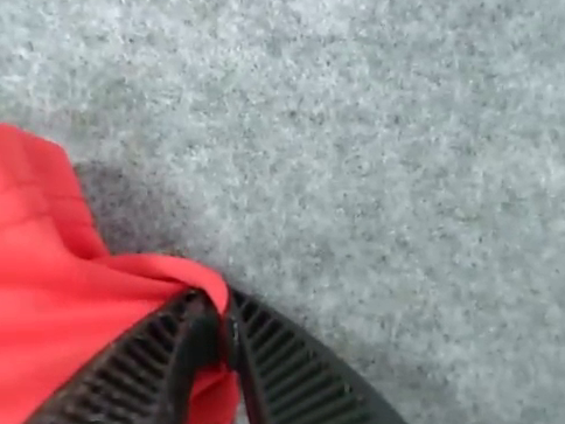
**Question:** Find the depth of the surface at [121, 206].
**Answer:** Around 12.8 cm.

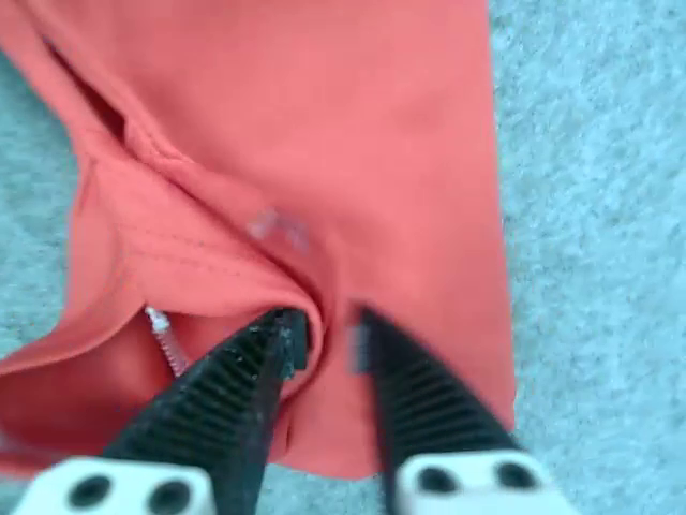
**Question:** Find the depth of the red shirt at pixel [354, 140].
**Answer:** Around 15.3 cm.

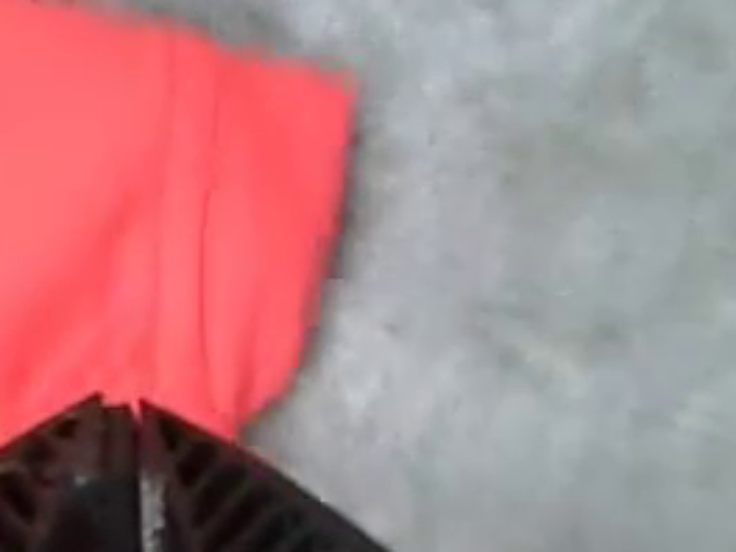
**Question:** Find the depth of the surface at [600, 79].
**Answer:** Around 18.4 cm.

